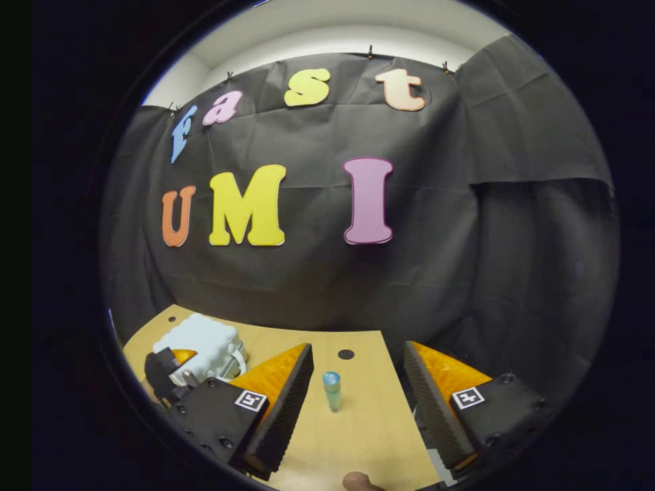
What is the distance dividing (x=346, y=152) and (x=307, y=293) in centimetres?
58.9

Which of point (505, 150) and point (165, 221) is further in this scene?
point (165, 221)

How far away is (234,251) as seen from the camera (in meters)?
0.802

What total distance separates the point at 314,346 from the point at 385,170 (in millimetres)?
743

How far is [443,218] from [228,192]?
0.822 metres

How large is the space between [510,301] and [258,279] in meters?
0.948

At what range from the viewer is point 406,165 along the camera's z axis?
725 mm

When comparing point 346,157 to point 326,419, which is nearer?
point 326,419

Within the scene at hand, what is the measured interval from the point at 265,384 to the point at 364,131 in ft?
2.797

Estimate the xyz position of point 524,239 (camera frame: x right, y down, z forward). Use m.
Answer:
(0.670, -0.045, 0.553)

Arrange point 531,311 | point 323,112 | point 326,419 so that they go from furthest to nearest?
point 323,112
point 531,311
point 326,419

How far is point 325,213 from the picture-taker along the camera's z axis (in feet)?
2.448

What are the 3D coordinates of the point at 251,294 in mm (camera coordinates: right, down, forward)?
(-301, 209, 820)

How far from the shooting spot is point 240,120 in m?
0.744

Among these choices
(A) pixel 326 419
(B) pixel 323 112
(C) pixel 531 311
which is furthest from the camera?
(B) pixel 323 112

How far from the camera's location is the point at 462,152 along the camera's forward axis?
28.86 inches

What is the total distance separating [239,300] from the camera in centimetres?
83.2

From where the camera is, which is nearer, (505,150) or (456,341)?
(505,150)

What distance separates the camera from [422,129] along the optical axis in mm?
698

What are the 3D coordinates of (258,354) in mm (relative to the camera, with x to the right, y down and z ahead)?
(-247, 410, 656)

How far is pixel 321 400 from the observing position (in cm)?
44.6

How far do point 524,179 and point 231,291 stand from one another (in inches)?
46.49

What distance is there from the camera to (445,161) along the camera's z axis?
74.1 centimetres
